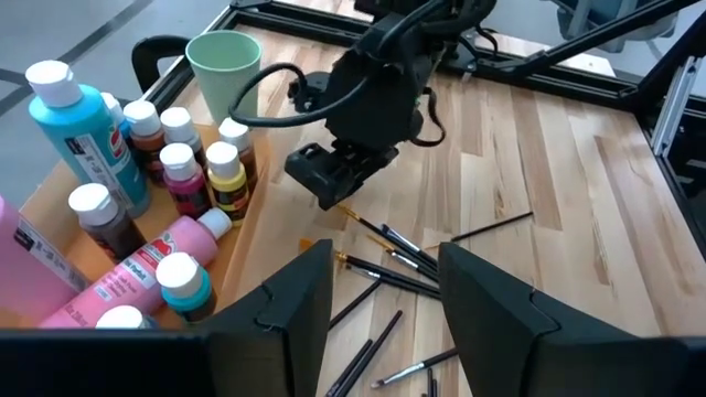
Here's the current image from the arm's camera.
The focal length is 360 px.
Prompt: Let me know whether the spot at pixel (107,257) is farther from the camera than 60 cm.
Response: Nope

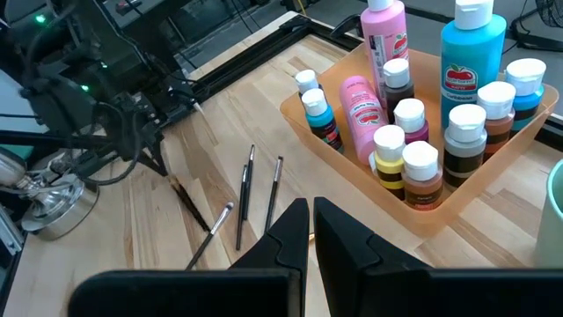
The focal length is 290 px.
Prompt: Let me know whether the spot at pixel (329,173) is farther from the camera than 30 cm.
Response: Yep

